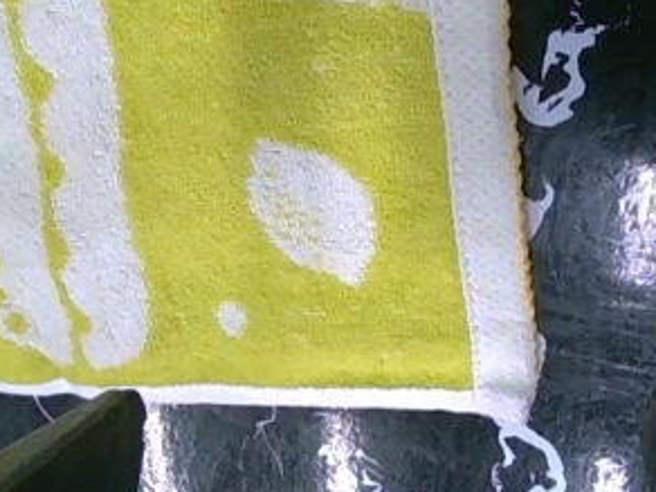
distance from camera to point (567, 95)? Answer: From where the picture was taken, point (567, 95) is about 17.7 centimetres away.
Estimate how far from the lens point (275, 340) is. Answer: The camera is separated from point (275, 340) by 22.8 centimetres.
From this vantage point, how far off is point (600, 111)? Answer: Looking through the camera, point (600, 111) is about 17.5 centimetres away.
Please tell me the depth of point (106, 59) as seen from the camera. Answer: In this image, the depth of point (106, 59) is roughly 20.9 centimetres.
How much distance separates the camera from point (616, 43)? Answer: Point (616, 43) is at a depth of 16.9 centimetres.
Quick one: depth of point (64, 315)? Answer: The distance from the camera to point (64, 315) is 25.0 centimetres.
What's the distance from my viewpoint to point (41, 484)? Answer: Point (41, 484) appears at a camera distance of 11.0 centimetres.
